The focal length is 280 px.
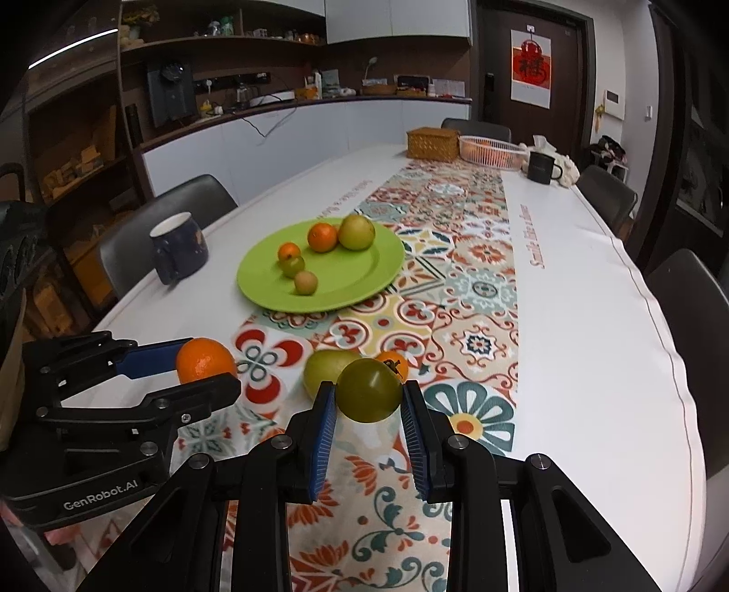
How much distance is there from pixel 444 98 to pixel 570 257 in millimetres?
1744

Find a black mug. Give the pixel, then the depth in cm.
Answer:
(541,167), 65.4 cm

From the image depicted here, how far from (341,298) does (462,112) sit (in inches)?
73.10

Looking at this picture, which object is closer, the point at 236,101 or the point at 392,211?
the point at 392,211

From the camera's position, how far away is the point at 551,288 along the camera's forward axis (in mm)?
316

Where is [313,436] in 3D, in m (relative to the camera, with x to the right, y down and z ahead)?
(-0.017, 0.038, 0.080)

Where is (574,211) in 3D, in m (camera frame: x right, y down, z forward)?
(0.520, -0.259, 0.536)

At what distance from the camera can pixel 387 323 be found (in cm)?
28.5

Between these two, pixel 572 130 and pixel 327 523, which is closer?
pixel 327 523

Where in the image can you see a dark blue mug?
(178,247)

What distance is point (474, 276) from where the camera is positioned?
0.338 m

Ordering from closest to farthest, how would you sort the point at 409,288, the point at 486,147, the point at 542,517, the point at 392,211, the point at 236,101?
the point at 542,517
the point at 409,288
the point at 392,211
the point at 486,147
the point at 236,101

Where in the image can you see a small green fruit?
(369,389)

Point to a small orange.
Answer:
(396, 362)

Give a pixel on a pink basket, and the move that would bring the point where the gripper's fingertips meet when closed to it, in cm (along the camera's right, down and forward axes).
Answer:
(490, 150), offset (38.5, -55.5, 59.7)

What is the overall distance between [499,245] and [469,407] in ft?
0.942

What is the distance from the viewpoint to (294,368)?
248 mm

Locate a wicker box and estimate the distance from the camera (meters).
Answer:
[432, 143], 0.772 meters

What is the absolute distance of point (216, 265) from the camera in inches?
15.48

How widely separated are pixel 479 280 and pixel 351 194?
0.368 meters

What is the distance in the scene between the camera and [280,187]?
0.663 m

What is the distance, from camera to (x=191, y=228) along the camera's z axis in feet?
1.146

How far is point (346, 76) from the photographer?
1.668m
